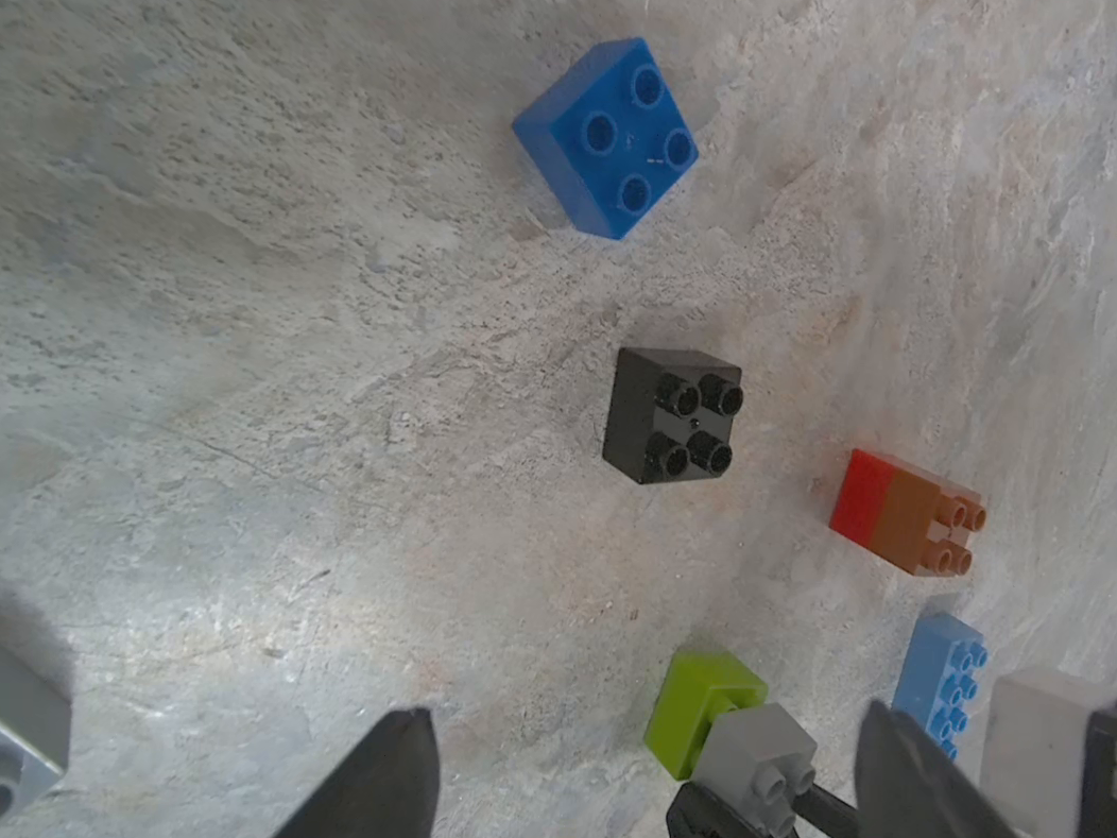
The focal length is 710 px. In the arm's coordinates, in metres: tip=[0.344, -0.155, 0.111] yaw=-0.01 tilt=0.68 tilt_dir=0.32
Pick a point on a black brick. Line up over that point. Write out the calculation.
Black brick: pixel (675, 415)
Spot straight below the gripper: (404, 477)
Offset right in the picture ~ 0.066 m
Offset up in the picture ~ 0.005 m
Picture right, in the arm's axes = (cos(yaw), sin(yaw)) = (cos(-0.01), sin(-0.01)) = (1.000, -0.010)
Picture up, in the arm's axes = (-sin(yaw), cos(yaw)) = (0.010, 1.000)
Move = offset right * picture right + offset up * picture up = 0.066 * (1.000, -0.010) + 0.005 * (0.010, 1.000) = (0.066, 0.004) m
New position = tip + move = (0.344, -0.155) + (0.066, 0.004) = (0.410, -0.151) m
Distance to move = sqrt(0.066**2 + 0.004**2) = 0.066 m
Lined up to begin with (within 0.02 m)? 0.066 >= 0.02, so no
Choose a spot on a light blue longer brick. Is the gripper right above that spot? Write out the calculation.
Light blue longer brick: pixel (938, 678)
Spot straight below the gripper: (404, 477)
Offset right in the picture ~ 0.225 m
Offset up in the picture ~ -0.153 m
Picture right, in the arm's axes = (cos(yaw), sin(yaw)) = (cos(-0.01), sin(-0.01)) = (1.000, -0.010)
Picture up, in the arm's axes = (-sin(yaw), cos(yaw)) = (0.010, 1.000)
Move = offset right * picture right + offset up * picture up = 0.225 * (1.000, -0.010) + (-0.153) * (0.010, 1.000) = (0.223, -0.155) m
New position = tip + move = (0.344, -0.155) + (0.223, -0.155) = (0.567, -0.310) m
Distance to move = sqrt(0.223**2 + (-0.155)**2) = 0.272 m
Lined up (within 0.02 m)? 0.272 >= 0.02, so no
